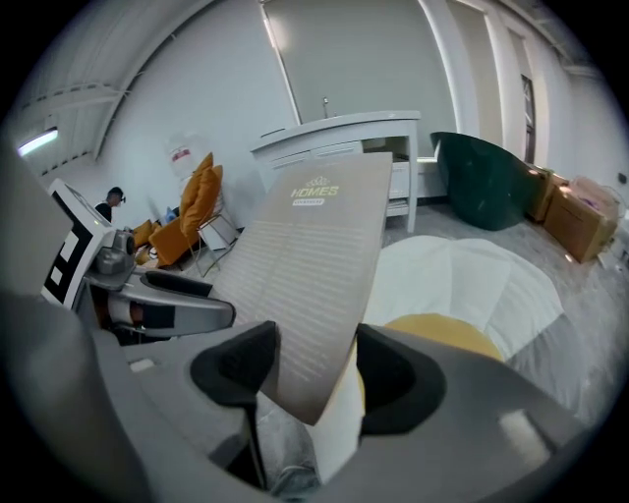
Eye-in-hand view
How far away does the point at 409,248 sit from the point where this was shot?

It's 50.0 cm away.

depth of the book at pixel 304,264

Looks like 11.1 cm.

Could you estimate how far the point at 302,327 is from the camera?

It's 9.5 cm away.

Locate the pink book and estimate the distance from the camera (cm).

I don't see the pink book anywhere in the frame.

